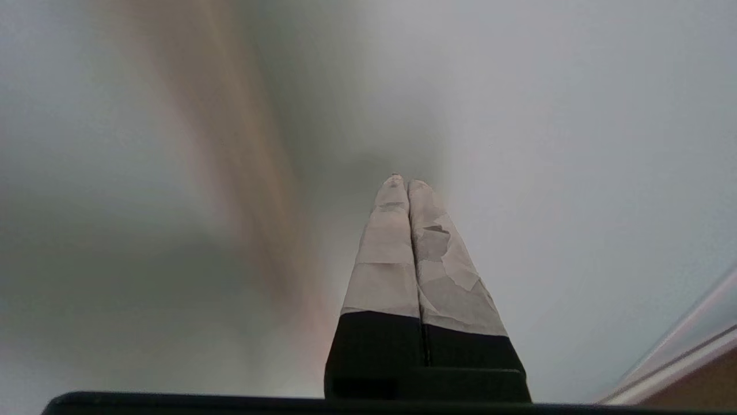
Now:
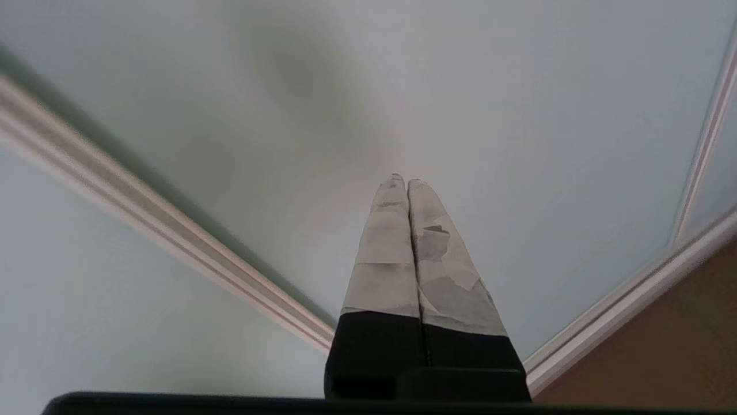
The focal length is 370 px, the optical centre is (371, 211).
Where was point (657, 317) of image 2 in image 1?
out of view
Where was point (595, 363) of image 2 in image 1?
out of view
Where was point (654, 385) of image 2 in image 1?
out of view
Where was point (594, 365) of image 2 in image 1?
out of view
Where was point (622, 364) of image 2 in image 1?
out of view
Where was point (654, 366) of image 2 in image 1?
out of view
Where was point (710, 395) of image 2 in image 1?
out of view
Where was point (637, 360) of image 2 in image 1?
out of view
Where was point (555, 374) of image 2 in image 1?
out of view
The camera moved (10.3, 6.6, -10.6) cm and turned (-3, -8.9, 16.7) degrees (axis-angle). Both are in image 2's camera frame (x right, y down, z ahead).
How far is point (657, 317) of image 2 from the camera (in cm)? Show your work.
Match in image 1: out of view, so can't triangulate
Depth by eye ~ 98.8 cm
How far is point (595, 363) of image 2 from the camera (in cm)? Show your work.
Match in image 1: out of view, so can't triangulate
Depth by eye ~ 97.3 cm
